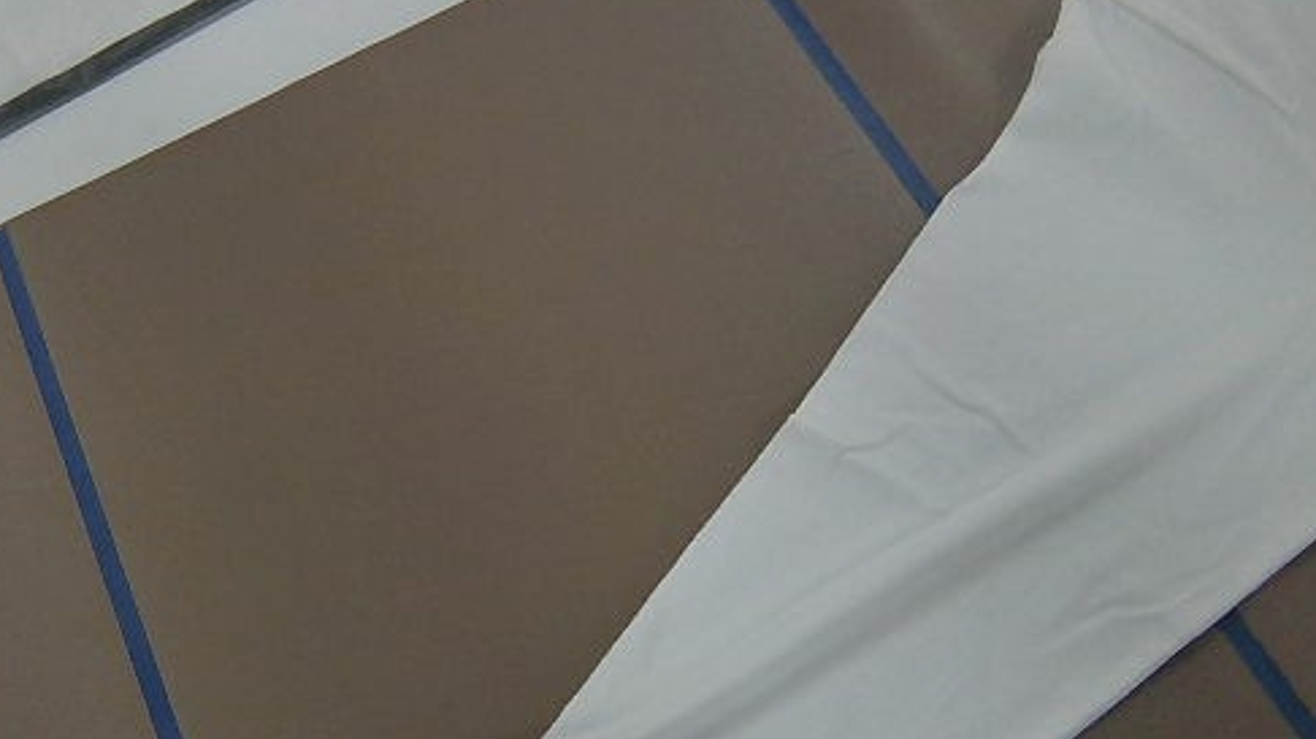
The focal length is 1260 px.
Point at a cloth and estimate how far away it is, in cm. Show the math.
Location: (1068, 439)
Edge pixels: (825, 374), (1174, 649)
Span in pixels = √((1174 - 825)² + (649 - 374)²) = 444 px
Real span ≈ 17.2 cm
Depth = focal length × real span / span in pixels = 1260 × 17.2 / 444 = 48.8 cm
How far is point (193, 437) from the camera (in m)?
0.58
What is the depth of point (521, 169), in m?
0.61
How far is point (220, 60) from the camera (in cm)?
79.2
